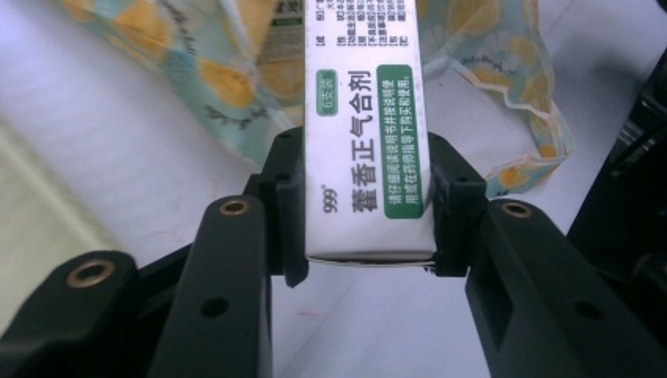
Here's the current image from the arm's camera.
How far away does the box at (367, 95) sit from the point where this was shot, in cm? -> 10
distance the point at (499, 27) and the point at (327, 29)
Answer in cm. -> 25
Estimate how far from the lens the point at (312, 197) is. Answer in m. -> 0.09
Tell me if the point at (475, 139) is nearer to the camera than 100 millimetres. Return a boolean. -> False
